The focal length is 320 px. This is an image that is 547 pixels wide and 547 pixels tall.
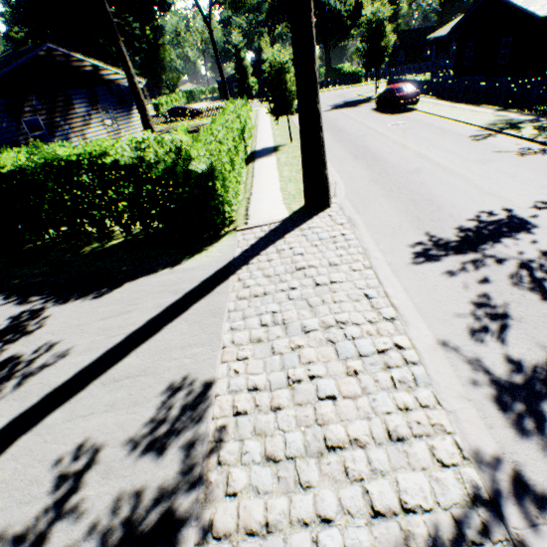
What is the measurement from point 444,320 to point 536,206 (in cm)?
574

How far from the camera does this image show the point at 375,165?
13.7 metres

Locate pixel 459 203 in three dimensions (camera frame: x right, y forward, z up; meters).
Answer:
(5.52, 9.21, 2.06)

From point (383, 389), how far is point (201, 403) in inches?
106

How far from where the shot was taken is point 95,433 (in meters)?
4.68

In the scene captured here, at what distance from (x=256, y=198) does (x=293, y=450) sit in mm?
9602

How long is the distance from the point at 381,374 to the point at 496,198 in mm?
7654

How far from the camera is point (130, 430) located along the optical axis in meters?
4.62

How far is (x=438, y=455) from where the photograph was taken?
3.56 meters

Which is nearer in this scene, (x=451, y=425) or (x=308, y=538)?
(x=308, y=538)

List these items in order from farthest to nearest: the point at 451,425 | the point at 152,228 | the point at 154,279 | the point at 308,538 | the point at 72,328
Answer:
the point at 152,228, the point at 154,279, the point at 72,328, the point at 451,425, the point at 308,538

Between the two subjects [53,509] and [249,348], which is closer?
[53,509]

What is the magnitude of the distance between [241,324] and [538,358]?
4.83 m

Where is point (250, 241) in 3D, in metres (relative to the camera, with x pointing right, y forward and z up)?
(-0.65, 9.23, 0.92)

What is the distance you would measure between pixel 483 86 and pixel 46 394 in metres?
27.8

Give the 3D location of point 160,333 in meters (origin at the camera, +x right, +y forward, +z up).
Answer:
(-2.22, 6.37, -1.20)

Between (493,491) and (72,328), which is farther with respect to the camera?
(72,328)

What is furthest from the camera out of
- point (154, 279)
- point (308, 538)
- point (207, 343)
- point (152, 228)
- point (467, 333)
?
point (152, 228)

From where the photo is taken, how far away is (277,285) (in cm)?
704

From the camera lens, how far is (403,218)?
8.95m

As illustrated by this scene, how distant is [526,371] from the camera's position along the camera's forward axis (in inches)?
169

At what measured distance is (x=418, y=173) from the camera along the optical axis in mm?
11985

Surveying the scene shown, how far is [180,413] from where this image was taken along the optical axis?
4.72 m
